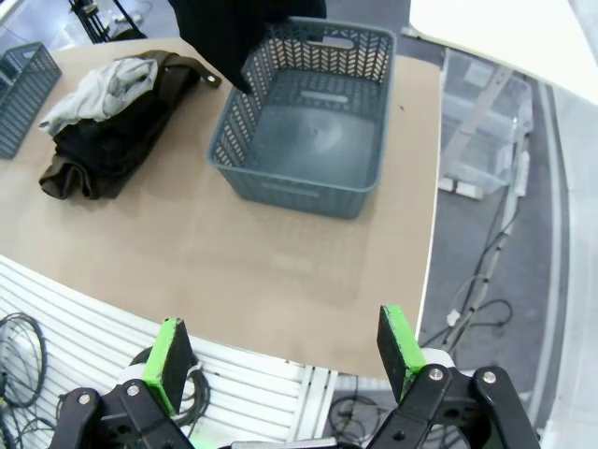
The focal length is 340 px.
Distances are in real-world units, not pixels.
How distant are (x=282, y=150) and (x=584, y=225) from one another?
4.876 feet

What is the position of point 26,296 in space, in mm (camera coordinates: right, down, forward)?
(-698, 168, 658)

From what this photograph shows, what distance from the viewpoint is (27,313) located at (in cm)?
64.5

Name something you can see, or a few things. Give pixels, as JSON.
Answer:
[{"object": "hanging black garment", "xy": [233, 28]}]

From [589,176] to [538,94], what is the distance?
73.7 cm

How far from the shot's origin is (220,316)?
48.3cm

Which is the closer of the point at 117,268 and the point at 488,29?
the point at 117,268

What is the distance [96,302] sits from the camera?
640 mm

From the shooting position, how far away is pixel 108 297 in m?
0.501

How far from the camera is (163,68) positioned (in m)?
0.552

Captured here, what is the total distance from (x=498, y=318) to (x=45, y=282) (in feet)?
5.357

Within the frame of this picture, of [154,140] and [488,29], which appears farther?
[488,29]

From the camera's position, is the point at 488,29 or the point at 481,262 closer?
the point at 488,29

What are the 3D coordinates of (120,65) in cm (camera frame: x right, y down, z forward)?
(-32.7, -30.3, 50.9)

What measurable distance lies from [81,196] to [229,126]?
346 mm

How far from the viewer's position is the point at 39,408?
0.571m

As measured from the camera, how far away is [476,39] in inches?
25.20

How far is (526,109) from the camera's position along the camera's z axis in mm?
1427
